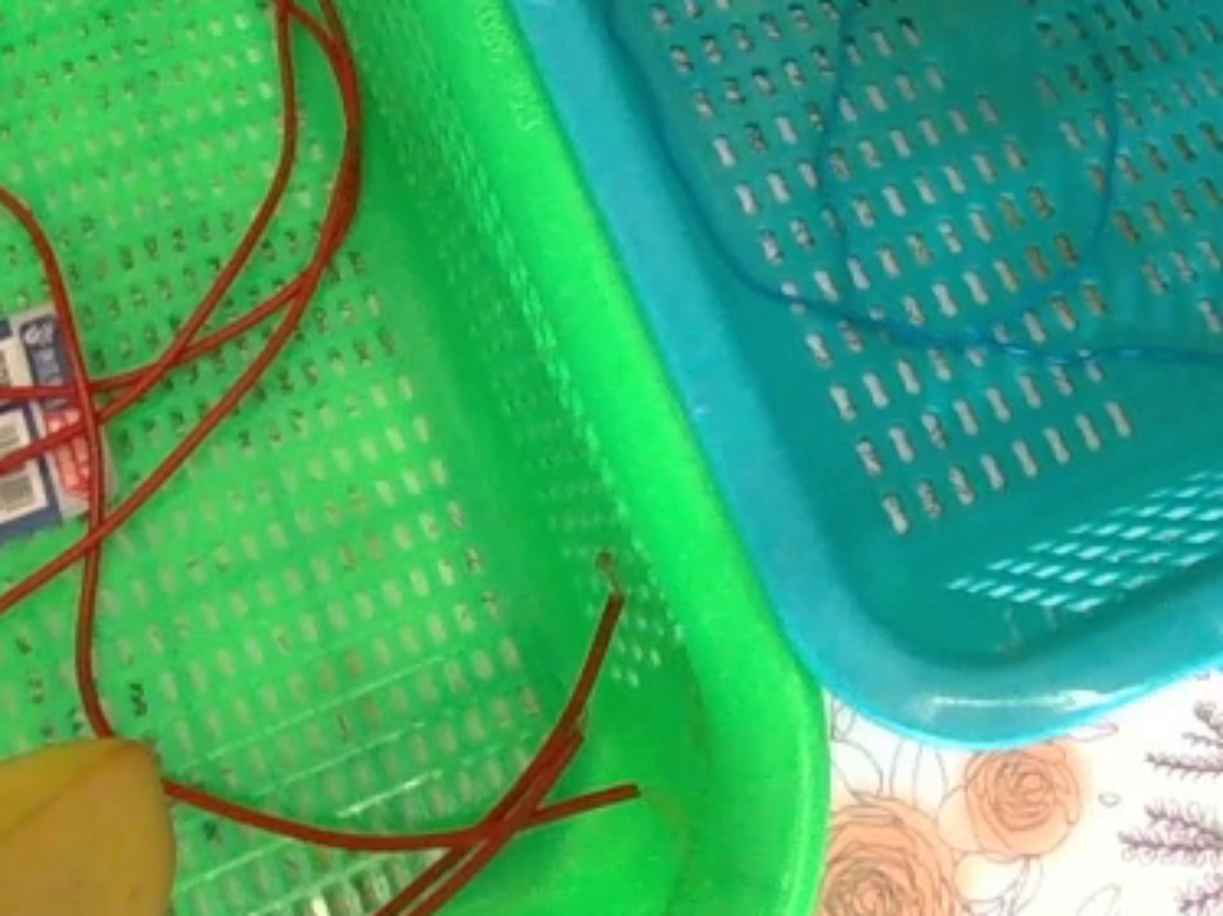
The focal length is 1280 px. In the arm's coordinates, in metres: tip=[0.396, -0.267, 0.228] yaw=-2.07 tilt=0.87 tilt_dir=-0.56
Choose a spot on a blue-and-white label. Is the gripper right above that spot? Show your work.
Blue-and-white label: at (11, 430)
Spot straight below the gripper: (698, 839)
Offset right in the picture ≈ -0.160 m
Offset up in the picture ≈ 0.094 m
Picture right, in the arm's axes = (cos(yaw), sin(yaw)) = (cos(-2.07), sin(-2.07)) = (-0.479, -0.878)
Picture up, in the arm's axes = (-sin(yaw), cos(yaw)) = (0.878, -0.479)
Move = offset right × picture right + offset up × picture up = -0.160 × (-0.479, -0.878) + 0.094 × (0.878, -0.479) = (0.159, 0.095) m
Goal = tip + move = (0.396, -0.267) + (0.159, 0.095) = (0.555, -0.172) m
Distance to move = √(0.159² + 0.095²) = 0.185 m
Lined up (within 0.02 m)? 0.185 ≥ 0.02, so no
